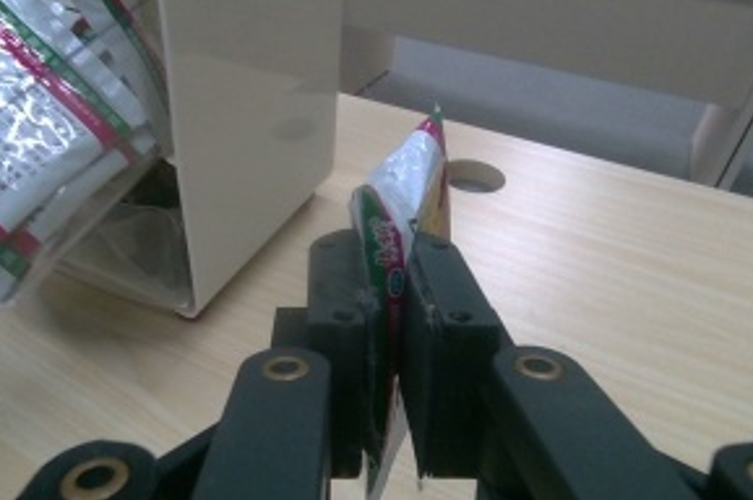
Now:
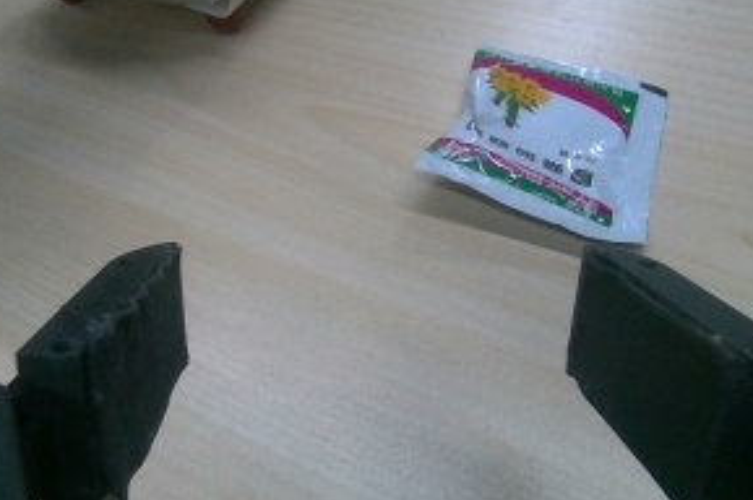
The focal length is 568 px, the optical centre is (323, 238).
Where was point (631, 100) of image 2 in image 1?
hidden
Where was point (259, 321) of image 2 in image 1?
out of view
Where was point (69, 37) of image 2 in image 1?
[53, 304]
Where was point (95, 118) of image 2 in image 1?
[63, 397]
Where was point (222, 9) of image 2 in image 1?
[189, 312]
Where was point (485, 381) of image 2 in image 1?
out of view
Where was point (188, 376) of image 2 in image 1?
out of view
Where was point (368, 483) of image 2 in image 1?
out of view
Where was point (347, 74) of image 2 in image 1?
hidden
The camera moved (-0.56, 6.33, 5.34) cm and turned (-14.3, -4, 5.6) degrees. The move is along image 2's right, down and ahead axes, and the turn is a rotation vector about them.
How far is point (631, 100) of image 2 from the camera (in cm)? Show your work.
Match in image 1: hidden, so can't triangulate
Depth by eye ≈ 19.5 cm
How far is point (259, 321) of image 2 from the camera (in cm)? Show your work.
Match in image 1: out of view, so can't triangulate
Depth by eye ≈ 16.0 cm
